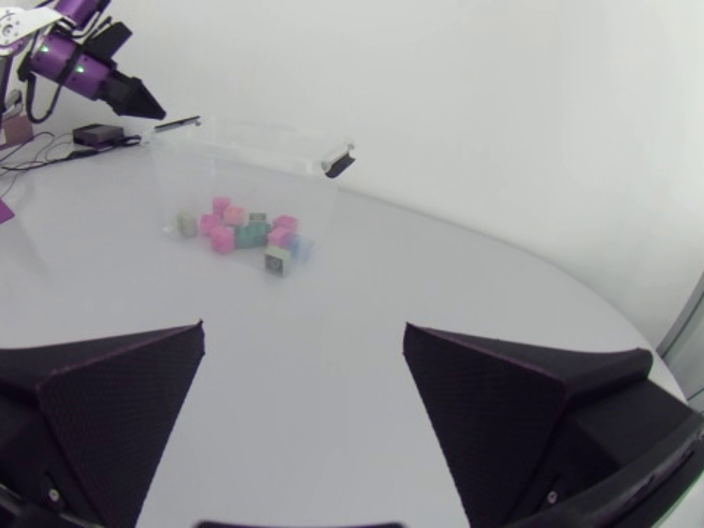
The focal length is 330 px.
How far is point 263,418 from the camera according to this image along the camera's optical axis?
0.905ft

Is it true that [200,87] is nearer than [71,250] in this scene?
No

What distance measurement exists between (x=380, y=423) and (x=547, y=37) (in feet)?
2.341

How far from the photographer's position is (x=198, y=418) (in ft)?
0.845

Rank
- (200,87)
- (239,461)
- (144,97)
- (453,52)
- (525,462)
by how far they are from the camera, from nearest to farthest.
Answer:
(525,462) → (239,461) → (144,97) → (453,52) → (200,87)

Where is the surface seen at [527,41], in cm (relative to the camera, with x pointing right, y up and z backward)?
(36.5, 42.4, -48.4)

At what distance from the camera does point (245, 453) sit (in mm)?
242

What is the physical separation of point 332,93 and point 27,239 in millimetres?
714

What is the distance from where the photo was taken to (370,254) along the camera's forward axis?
21.61 inches

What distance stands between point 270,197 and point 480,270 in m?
0.381

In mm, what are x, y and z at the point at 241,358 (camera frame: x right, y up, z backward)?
(-114, -101, -329)

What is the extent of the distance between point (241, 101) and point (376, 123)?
1.203ft

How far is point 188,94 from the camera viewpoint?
801mm

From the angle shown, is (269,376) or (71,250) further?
(71,250)

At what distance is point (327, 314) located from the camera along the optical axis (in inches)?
16.21

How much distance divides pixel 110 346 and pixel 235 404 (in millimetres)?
261

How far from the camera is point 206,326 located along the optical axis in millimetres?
355

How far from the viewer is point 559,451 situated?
4.2 cm

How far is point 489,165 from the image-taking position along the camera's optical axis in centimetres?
64.2

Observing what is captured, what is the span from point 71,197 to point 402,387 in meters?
0.767

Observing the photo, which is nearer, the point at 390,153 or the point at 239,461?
the point at 239,461

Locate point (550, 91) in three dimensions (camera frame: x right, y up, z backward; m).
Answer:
(0.412, 0.331, -0.517)

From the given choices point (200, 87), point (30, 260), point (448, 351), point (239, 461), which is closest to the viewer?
point (448, 351)
